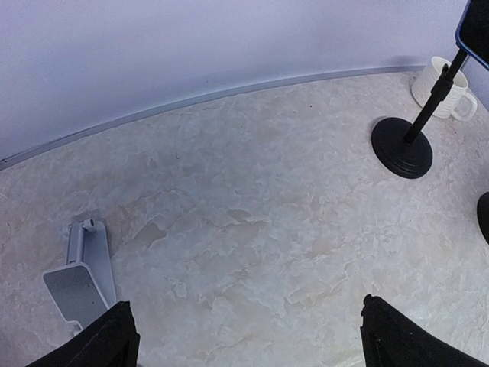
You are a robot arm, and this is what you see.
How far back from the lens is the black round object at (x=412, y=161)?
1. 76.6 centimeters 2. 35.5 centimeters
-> 2
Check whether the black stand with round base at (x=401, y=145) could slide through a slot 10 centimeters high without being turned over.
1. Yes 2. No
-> 2
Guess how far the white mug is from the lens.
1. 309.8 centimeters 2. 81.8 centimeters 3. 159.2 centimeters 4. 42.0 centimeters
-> 4
